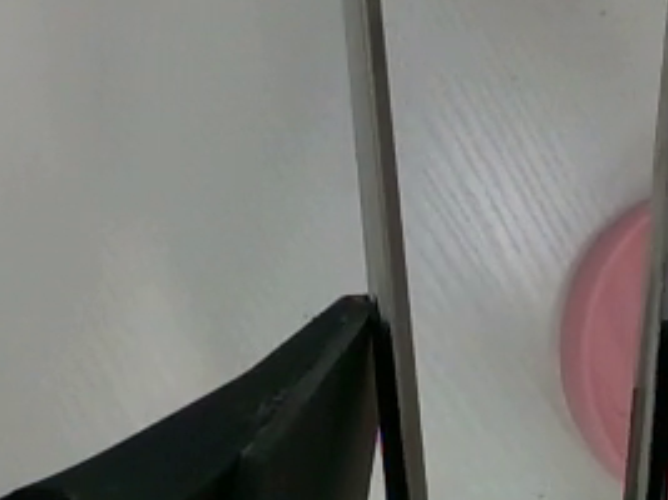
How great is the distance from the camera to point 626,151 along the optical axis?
13.62 inches

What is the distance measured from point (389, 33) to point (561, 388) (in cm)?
13.8

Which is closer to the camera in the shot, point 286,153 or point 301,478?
point 301,478

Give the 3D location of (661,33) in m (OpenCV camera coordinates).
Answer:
(0.122, -0.081, 0.348)

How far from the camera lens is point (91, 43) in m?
0.33

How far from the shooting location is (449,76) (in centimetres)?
34.0

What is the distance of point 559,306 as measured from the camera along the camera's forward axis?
342 millimetres

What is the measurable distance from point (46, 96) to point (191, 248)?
0.07 metres

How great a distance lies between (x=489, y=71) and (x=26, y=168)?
154 mm

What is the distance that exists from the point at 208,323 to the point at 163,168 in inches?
2.05

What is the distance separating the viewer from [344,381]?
0.407 ft

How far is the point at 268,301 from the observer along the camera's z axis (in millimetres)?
332

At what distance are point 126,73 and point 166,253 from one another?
2.34 inches

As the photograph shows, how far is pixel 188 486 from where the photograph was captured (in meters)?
0.08

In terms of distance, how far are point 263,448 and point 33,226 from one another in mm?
248

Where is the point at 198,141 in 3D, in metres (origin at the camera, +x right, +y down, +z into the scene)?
(-0.043, -0.036, 0.330)

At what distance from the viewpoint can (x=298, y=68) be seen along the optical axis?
334 mm

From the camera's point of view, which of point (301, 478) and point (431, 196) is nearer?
point (301, 478)

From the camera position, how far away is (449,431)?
337 millimetres

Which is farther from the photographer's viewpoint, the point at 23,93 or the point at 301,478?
the point at 23,93

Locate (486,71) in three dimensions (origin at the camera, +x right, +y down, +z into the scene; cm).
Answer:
(5.4, -6.3, 34.1)
